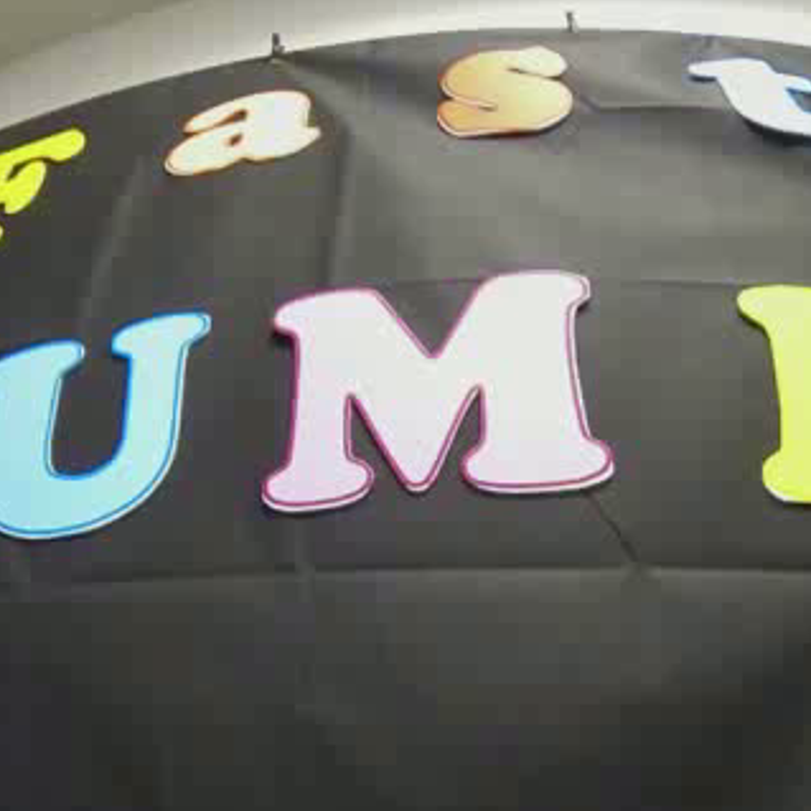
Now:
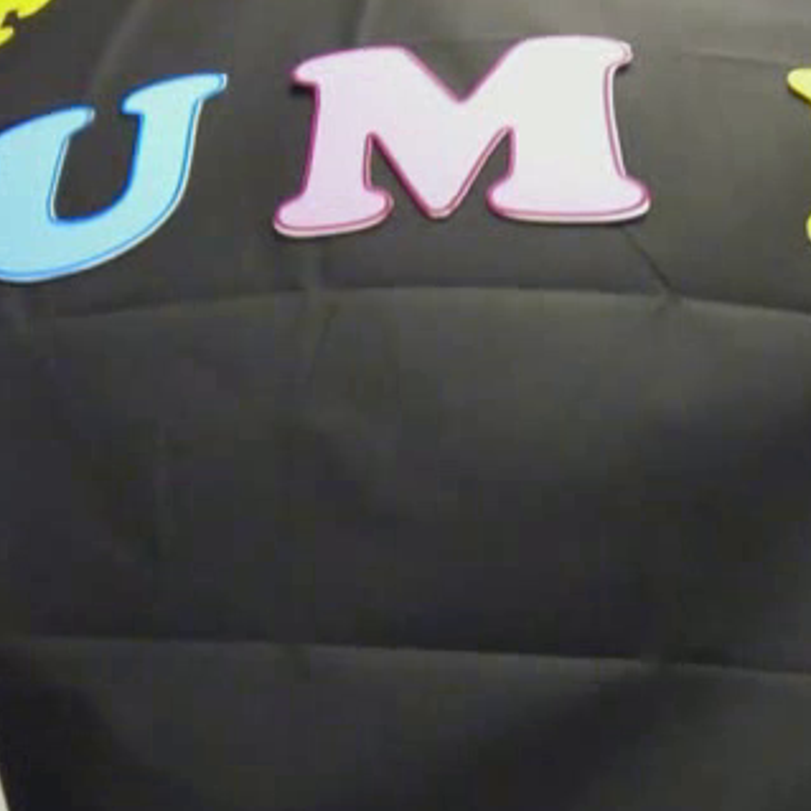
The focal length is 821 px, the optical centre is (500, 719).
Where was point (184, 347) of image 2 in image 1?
[181, 625]
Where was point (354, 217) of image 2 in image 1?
[338, 492]
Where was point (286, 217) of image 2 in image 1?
[274, 489]
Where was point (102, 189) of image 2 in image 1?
[97, 441]
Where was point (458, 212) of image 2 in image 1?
[436, 485]
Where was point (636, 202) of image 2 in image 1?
[601, 466]
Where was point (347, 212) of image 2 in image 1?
[331, 485]
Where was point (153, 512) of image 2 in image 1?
[160, 786]
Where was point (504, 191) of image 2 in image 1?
[478, 461]
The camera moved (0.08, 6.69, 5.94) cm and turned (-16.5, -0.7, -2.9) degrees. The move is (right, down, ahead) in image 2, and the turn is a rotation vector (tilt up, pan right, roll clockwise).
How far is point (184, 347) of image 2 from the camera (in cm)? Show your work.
Same point in image 1: (181, 625)
Lens distortion: too large to triangulate
Estimated depth: about 68.7 cm
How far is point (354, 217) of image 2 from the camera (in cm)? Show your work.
Same point in image 1: (338, 492)
Lens distortion: too large to triangulate
Estimated depth: about 63.4 cm
